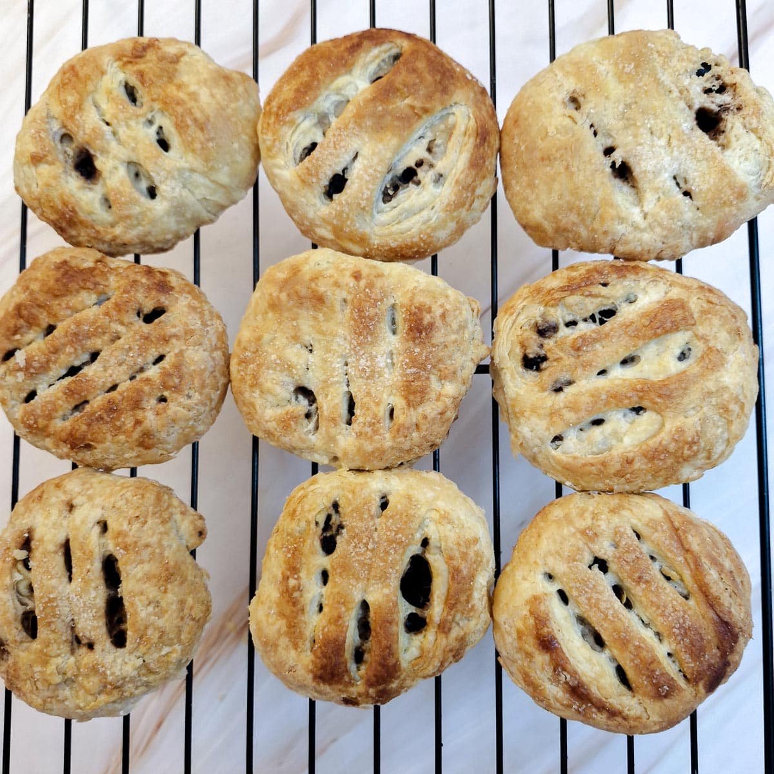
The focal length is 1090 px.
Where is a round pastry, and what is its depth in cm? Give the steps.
Location: (622, 375)
Endpoints: (492, 363), (757, 388)
Apparent size = √((757 - 492)² + (388 - 363)²) = 266 px
Real size ≈ 8.0 cm
Depth = focal length · real size / apparent size = 1090 · 8.0 / 266 = 32.8 cm
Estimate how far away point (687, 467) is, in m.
0.326
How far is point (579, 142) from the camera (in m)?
0.331
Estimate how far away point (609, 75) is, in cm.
33.3
